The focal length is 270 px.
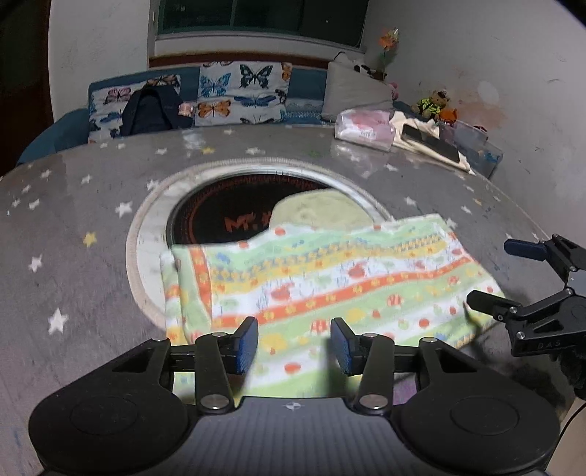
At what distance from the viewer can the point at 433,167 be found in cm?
52.1

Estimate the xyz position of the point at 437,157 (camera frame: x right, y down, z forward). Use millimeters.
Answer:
(345, -243, 563)

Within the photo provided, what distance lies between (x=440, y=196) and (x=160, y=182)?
0.437 m

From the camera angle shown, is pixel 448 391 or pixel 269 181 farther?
pixel 269 181

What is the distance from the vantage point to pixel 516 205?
1.606 ft

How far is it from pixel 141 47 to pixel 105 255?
1.898 m

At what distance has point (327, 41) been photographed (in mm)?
2055

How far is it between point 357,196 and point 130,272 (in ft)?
0.958

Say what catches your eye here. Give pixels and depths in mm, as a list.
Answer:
- patterned garment [329,285]: 207 mm
- star-patterned table [73,237]: 229 mm
- round dark inset [226,219]: 290 mm
- pale green cloth [322,212]: 292 mm

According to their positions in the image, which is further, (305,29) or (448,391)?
(305,29)

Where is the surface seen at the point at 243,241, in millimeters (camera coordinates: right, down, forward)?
(-51, -16, 268)

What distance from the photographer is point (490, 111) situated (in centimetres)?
127.4

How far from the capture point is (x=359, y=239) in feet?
0.871

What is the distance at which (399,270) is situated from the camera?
0.227m

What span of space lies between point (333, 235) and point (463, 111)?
6.512 ft

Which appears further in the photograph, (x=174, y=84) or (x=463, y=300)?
(x=174, y=84)

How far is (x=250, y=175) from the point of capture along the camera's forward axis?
370 mm

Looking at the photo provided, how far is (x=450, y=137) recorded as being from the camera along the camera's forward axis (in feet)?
4.606
